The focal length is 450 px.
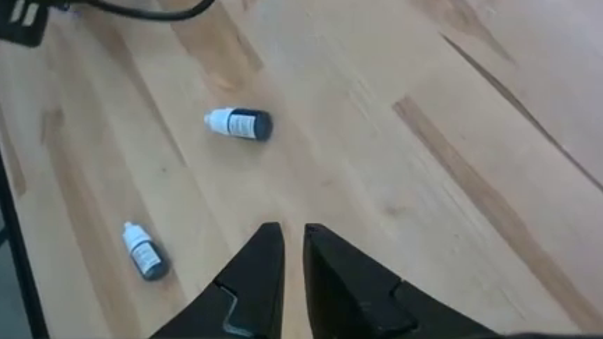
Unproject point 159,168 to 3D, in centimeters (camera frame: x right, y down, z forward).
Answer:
(-10.5, -0.1, 32.8)

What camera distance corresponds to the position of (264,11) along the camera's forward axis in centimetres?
31.1

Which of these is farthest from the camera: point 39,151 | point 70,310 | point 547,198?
point 39,151

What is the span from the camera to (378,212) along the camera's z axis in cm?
24.9

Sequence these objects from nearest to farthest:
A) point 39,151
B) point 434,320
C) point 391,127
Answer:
point 434,320, point 391,127, point 39,151

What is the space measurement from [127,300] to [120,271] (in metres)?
0.02

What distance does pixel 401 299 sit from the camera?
0.237 ft

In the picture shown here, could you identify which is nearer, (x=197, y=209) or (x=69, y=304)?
(x=197, y=209)

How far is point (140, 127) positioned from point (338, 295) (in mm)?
299

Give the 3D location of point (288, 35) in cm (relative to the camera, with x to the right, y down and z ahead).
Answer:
(-0.9, -8.8, 29.8)

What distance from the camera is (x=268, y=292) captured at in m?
0.07

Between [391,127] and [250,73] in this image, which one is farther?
[250,73]

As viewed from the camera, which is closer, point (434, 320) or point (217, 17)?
point (434, 320)

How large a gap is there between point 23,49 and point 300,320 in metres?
0.41

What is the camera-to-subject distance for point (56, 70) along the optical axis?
1.357ft

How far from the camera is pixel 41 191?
0.39 metres

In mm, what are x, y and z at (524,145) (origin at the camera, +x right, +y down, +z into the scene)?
(104, -11, 225)

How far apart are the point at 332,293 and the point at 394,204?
166 mm

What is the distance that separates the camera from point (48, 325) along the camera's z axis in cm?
35.2

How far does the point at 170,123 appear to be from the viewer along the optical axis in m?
0.33

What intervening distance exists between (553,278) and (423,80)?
0.11 m

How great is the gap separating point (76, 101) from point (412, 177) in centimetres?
30.5

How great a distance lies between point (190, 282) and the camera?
0.30 meters
